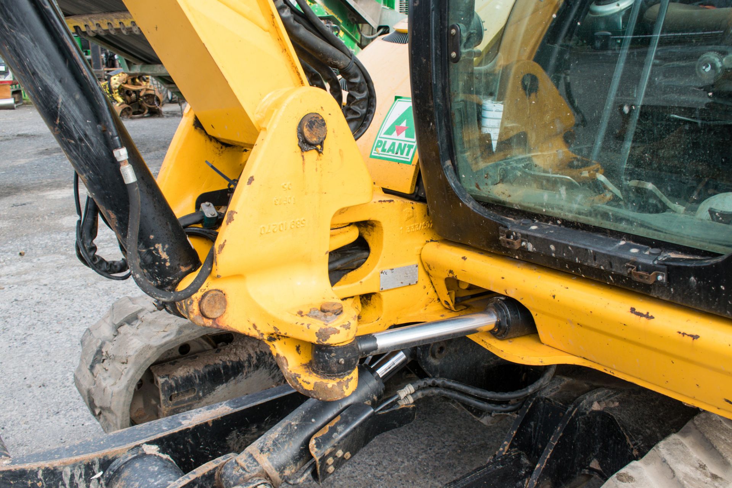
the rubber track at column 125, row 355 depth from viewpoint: 246.2 cm.
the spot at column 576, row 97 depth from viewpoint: 203.5 cm.
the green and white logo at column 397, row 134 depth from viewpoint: 254.1 cm.
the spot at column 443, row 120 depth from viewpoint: 222.8 cm.
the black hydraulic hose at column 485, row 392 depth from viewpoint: 256.6 cm.
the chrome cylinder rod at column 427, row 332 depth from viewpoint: 223.1 cm.
